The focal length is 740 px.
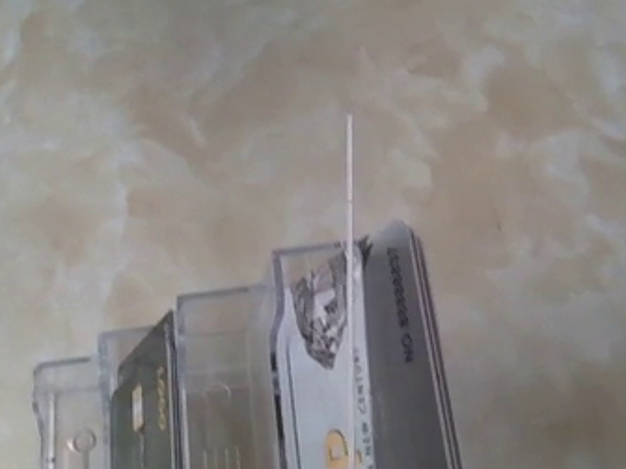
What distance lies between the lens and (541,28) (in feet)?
1.049

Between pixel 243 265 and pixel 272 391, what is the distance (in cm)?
9.9

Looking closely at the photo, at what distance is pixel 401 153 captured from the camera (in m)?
0.291

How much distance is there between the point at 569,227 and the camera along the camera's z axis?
0.912 ft

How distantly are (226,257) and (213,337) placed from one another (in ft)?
0.301

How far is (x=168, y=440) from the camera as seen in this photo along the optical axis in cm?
17.0

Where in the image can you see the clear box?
(220, 419)

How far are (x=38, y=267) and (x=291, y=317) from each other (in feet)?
0.432

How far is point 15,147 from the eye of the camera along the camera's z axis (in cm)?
28.8

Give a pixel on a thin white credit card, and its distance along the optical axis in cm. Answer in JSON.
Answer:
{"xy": [351, 252], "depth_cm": 16.0}

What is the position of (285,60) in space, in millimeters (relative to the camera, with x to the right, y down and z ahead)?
(-11, -72, 309)

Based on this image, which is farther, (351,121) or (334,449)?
(351,121)

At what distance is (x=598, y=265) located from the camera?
0.890 feet

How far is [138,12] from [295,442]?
0.219 metres

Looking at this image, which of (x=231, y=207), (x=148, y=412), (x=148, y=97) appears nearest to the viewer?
(x=148, y=412)

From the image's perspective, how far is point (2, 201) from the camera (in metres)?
0.278

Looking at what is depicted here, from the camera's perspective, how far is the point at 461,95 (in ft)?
0.995

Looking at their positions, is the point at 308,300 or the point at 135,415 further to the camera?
the point at 135,415

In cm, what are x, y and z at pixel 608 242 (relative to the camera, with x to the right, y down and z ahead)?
(11.3, 0.3, 27.6)
